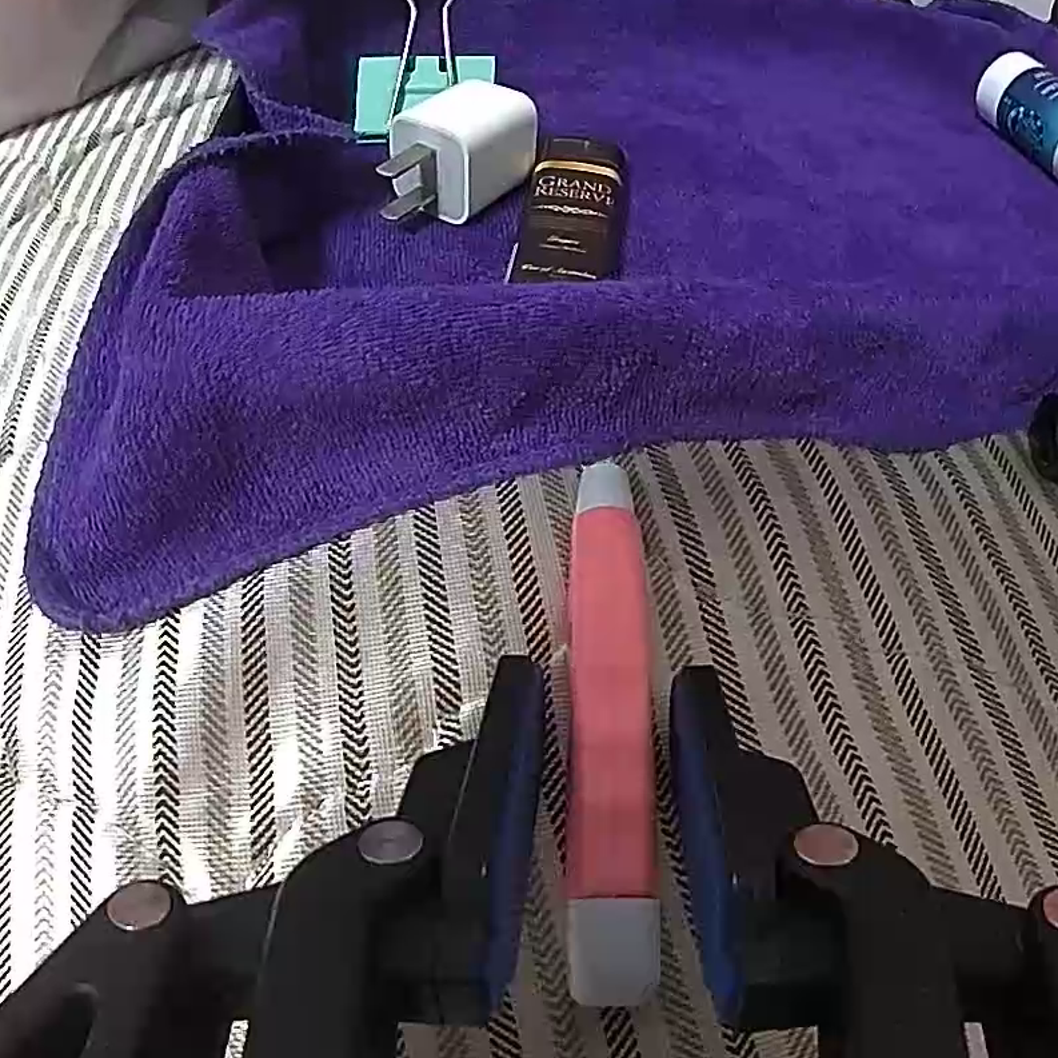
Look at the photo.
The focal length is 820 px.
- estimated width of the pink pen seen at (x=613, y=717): 1.2 cm
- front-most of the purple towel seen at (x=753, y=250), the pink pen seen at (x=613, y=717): the pink pen
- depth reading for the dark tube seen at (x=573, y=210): 18.7 cm
